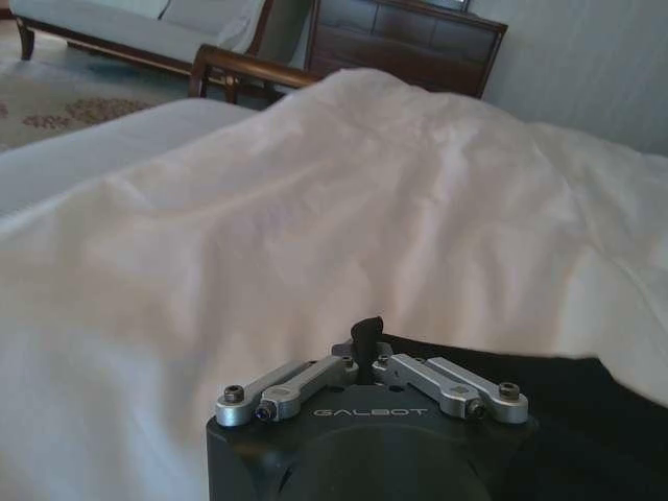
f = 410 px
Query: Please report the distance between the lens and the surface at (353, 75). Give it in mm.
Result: 1060 millimeters
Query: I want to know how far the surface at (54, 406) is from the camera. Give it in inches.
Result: 6.2 inches
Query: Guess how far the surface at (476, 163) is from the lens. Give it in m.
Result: 0.617 meters
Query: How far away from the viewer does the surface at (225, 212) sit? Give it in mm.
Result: 320 millimeters
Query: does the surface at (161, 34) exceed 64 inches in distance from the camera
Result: yes
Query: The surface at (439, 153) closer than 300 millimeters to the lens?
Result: no
